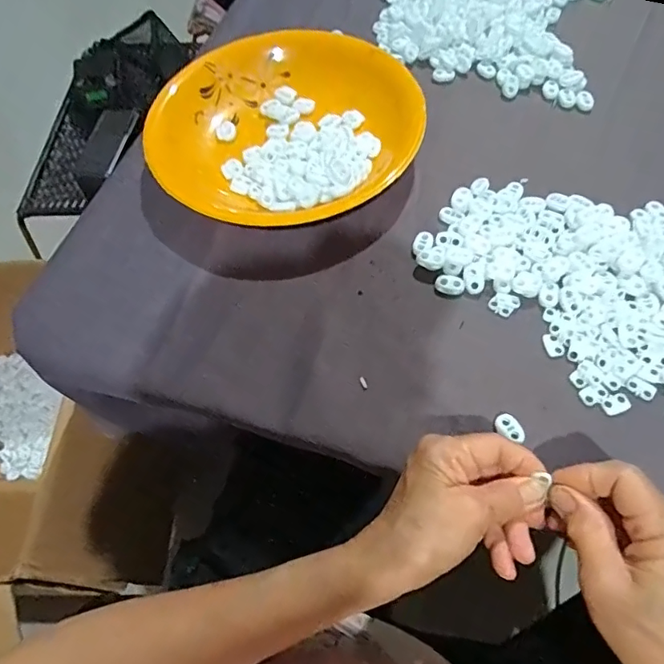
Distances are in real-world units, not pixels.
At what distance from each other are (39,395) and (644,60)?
0.993 m

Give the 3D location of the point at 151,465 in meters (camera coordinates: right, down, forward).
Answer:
(-0.225, 0.167, 0.669)

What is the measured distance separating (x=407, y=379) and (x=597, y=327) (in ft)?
0.469

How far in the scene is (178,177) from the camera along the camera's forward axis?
18.12 inches

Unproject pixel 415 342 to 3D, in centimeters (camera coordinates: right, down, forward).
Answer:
(6.2, 0.7, 40.0)

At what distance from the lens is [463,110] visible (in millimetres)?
522

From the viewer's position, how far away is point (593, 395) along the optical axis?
367 millimetres

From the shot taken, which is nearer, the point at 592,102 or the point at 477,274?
the point at 477,274

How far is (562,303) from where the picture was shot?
39.9 centimetres

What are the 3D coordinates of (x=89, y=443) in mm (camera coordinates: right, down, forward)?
(-284, 130, 627)

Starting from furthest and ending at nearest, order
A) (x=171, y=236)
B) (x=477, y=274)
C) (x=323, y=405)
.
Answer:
1. (x=171, y=236)
2. (x=477, y=274)
3. (x=323, y=405)

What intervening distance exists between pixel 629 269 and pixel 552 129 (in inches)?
6.85

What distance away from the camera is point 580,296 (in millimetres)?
400

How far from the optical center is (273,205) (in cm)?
44.5

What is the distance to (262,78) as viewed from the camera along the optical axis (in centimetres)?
54.3

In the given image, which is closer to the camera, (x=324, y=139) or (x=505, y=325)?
(x=505, y=325)

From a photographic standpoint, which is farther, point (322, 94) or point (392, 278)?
point (322, 94)

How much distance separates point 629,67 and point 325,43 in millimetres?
303

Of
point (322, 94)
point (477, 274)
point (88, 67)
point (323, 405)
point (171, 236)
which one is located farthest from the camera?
point (88, 67)

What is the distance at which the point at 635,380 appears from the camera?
1.214ft

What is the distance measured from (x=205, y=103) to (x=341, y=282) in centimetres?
24.6

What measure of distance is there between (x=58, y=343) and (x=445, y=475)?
1.035 ft

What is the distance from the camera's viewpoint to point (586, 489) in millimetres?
296
